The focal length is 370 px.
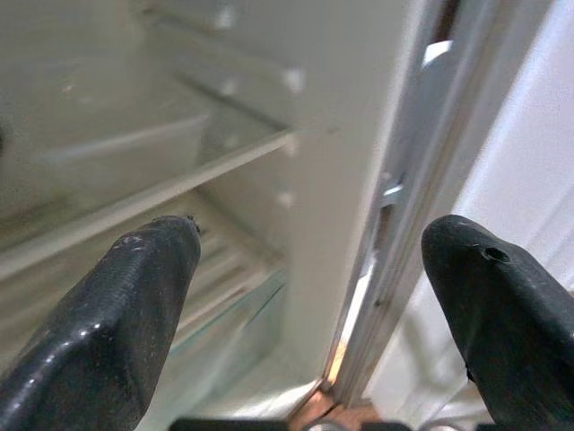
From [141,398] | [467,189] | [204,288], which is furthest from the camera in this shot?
[204,288]

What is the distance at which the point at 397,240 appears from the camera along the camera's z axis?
352mm

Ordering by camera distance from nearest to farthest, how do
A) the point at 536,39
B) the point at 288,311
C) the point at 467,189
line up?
1. the point at 536,39
2. the point at 467,189
3. the point at 288,311

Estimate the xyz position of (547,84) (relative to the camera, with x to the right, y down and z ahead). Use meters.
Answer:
(0.146, -0.074, 0.206)

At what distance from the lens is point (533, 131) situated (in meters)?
0.221

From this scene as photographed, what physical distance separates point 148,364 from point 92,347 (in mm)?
19

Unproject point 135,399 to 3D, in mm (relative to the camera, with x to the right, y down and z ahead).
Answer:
(-30, 35, 68)

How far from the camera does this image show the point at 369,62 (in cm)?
27.1

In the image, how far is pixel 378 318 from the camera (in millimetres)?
433

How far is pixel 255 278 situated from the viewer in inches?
17.22

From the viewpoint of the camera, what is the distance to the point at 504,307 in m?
0.069

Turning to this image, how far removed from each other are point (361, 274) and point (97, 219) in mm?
272

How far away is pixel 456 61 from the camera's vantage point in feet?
0.778

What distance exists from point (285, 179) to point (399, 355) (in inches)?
9.85

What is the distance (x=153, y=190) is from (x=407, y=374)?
35.6 centimetres

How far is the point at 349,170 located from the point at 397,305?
167mm

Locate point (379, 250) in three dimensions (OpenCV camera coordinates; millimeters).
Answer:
(90, 37, 372)

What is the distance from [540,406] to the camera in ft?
0.202

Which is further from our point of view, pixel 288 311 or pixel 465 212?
pixel 288 311

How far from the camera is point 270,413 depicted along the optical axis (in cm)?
55.0

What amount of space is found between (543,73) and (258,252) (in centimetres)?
33.0

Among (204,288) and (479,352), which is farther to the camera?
(204,288)

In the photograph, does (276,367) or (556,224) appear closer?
(556,224)
